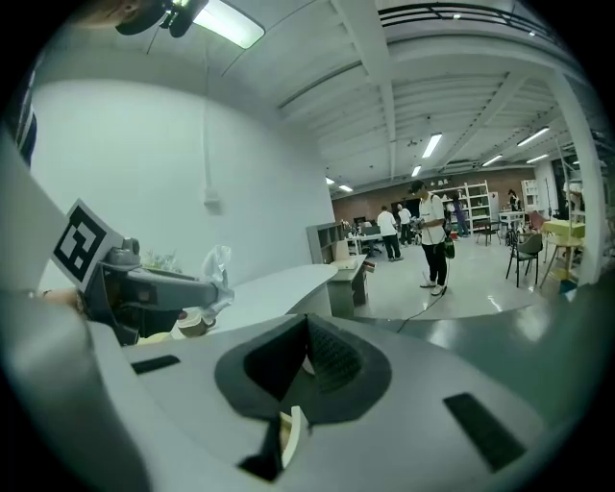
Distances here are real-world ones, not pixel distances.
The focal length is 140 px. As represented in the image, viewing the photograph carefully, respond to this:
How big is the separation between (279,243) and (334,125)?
7.157 feet

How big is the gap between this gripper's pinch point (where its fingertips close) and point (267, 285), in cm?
72.0

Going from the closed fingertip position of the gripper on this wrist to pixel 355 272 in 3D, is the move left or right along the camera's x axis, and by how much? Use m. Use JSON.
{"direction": "right", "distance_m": 0.551}

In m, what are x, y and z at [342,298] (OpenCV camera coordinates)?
(0.392, 0.598, 1.522)

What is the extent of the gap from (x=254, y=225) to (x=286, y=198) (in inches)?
20.30

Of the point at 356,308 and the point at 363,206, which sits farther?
the point at 363,206

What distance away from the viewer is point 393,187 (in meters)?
4.354

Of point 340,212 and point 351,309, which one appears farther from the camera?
point 340,212

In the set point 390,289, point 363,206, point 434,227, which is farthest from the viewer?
point 363,206

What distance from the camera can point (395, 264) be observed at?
3218 millimetres

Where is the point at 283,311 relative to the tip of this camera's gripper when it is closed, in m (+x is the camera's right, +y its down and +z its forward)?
(-0.074, 0.184, 0.371)

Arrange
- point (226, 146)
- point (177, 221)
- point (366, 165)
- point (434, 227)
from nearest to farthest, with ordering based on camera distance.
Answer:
point (177, 221)
point (226, 146)
point (434, 227)
point (366, 165)

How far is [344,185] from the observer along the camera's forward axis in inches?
178.22

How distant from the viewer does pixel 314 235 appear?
1570 millimetres

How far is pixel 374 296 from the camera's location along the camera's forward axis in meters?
2.155

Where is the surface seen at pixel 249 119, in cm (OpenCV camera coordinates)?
(-52.4, -113.5, 102.3)

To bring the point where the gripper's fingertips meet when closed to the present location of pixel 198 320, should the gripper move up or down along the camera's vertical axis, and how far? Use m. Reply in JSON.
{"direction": "down", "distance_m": 0.189}

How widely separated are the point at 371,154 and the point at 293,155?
2590mm

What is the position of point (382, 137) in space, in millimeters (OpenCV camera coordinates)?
(1536, -2160, 2348)

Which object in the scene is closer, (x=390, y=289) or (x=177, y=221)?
(x=177, y=221)

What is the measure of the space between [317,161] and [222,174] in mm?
1709

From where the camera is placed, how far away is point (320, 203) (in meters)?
2.020

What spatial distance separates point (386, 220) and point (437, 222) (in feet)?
6.392

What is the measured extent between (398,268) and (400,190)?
2941 mm

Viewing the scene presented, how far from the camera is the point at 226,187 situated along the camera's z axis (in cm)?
85.5

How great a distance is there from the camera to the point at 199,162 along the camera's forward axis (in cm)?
69.4

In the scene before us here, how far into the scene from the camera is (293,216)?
144.8cm
